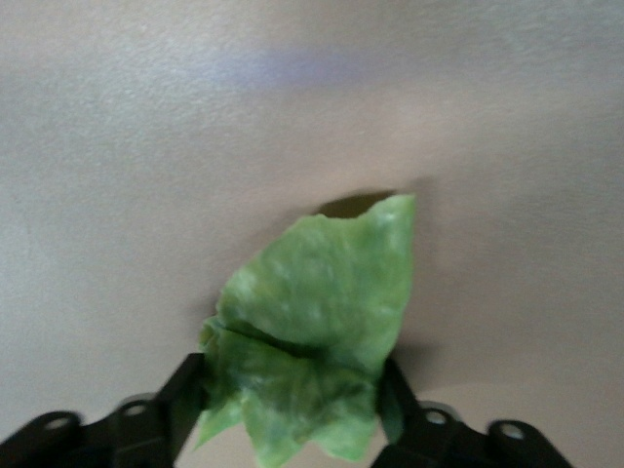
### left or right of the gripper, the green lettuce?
right

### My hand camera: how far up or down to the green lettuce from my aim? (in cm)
4.4cm up

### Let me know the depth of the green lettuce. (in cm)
approx. 11.7cm

